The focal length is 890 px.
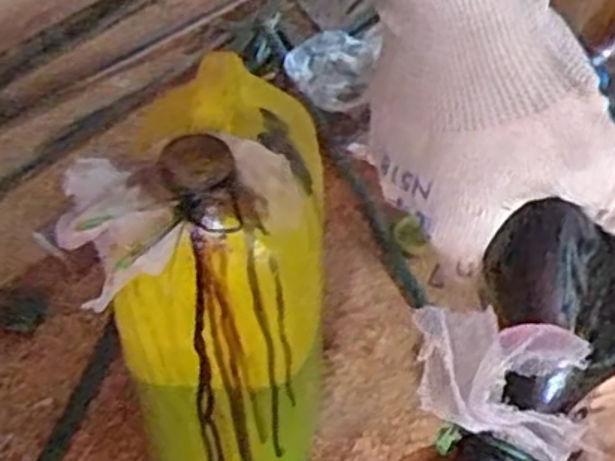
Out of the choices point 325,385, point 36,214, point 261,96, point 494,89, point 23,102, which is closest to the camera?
point 494,89

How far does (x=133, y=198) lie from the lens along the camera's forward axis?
1.578 ft

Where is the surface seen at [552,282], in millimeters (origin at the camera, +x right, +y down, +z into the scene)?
(86, 18, 313)

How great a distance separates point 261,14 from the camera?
3.712ft

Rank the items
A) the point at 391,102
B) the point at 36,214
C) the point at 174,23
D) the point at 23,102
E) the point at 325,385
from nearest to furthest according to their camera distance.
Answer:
the point at 391,102 → the point at 325,385 → the point at 36,214 → the point at 23,102 → the point at 174,23

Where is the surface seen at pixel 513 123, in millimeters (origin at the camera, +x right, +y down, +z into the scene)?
(66, -34, 288)

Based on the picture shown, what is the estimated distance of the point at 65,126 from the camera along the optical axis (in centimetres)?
102.4

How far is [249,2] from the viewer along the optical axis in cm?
117.2

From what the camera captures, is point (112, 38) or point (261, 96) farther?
point (112, 38)

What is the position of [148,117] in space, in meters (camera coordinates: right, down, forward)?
(-0.179, -0.127, 1.010)

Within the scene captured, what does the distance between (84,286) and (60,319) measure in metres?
0.043

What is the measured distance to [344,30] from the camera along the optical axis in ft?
3.567

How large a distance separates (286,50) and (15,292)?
43.8 cm

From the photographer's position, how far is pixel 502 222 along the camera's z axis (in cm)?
31.6

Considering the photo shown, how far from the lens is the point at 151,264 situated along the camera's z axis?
47.0cm

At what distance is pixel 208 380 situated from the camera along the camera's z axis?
1.826 ft

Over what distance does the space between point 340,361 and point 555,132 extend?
0.481m

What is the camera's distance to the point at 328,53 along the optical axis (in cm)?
104.1

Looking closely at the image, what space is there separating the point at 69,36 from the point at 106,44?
5.7 centimetres

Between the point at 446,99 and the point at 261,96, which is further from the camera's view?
the point at 261,96

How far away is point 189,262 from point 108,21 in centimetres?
73.5

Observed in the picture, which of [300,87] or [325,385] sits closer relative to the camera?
[325,385]

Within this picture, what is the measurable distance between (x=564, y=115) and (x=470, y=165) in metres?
0.034
